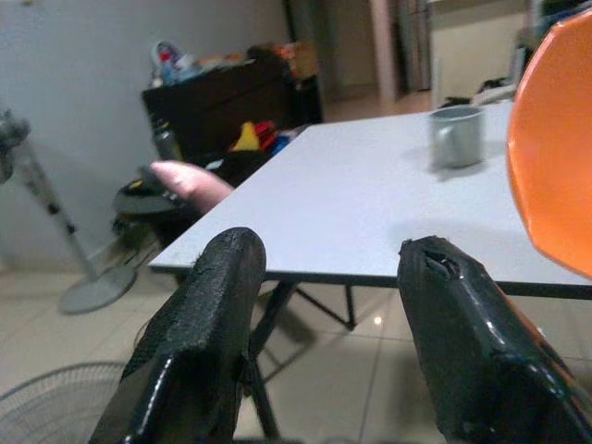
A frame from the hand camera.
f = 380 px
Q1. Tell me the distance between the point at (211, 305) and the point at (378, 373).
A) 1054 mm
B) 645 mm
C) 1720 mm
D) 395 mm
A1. A

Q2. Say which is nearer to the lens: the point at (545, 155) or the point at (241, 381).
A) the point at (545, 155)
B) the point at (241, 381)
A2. B

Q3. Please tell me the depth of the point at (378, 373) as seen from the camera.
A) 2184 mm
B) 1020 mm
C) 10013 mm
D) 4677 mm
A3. B

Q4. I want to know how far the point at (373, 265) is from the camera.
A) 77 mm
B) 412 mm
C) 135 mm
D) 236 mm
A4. B

